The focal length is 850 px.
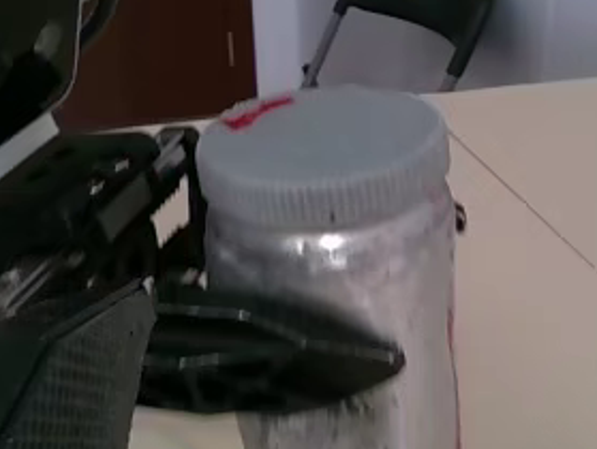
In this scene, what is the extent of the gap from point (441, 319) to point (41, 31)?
0.108 metres

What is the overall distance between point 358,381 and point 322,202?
4.0 cm

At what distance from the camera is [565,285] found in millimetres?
441

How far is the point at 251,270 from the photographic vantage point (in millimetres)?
177

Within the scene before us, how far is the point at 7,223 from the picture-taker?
194 millimetres

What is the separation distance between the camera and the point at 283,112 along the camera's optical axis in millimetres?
197

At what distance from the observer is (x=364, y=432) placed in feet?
0.626

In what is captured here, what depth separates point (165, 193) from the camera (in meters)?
0.222

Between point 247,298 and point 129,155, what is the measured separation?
0.060 m

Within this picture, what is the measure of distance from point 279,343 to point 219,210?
0.101 ft

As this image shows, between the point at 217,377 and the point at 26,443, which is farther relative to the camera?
the point at 217,377

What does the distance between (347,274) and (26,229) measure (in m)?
0.074

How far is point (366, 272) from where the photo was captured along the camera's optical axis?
17.2cm

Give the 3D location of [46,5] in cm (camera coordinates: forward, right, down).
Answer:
(18.4, -5.3, -4.6)

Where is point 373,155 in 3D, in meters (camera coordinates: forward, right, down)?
(0.170, 0.015, -0.014)

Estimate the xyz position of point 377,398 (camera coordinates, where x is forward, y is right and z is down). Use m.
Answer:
(0.184, 0.017, 0.038)

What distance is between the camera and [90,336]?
8.5 centimetres

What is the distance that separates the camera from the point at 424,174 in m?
0.171
